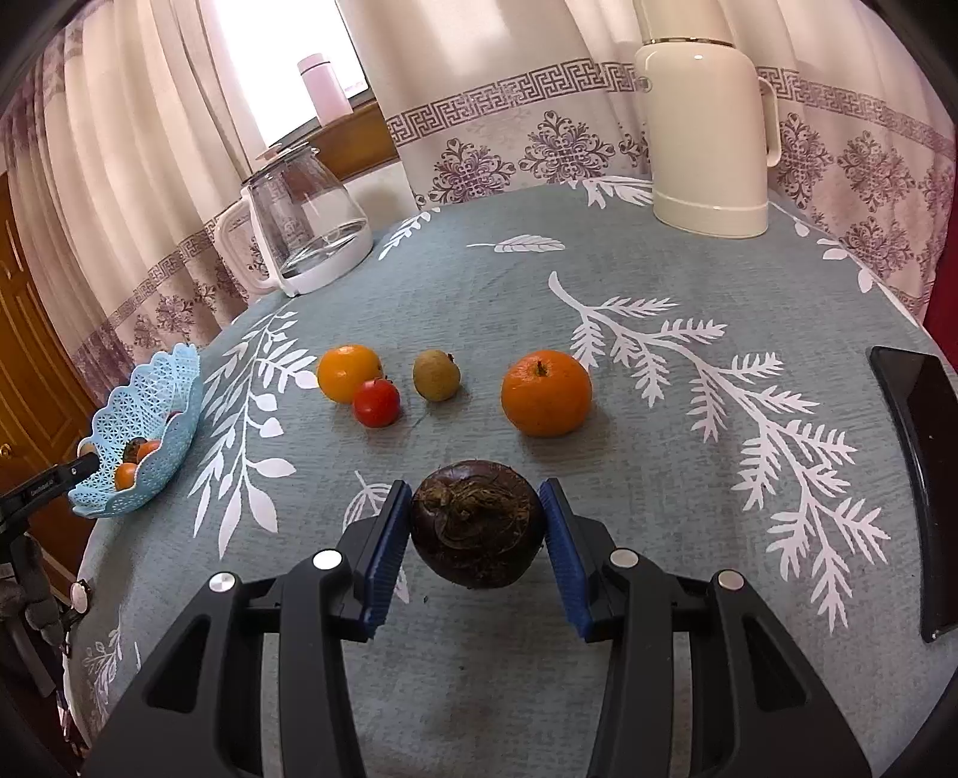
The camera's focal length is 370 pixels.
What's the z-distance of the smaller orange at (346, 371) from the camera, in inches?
8.4 inches
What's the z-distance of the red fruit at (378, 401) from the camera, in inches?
7.7 inches
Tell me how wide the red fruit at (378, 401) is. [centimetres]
2.8 centimetres
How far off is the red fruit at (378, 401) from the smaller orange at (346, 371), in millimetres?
35 millimetres
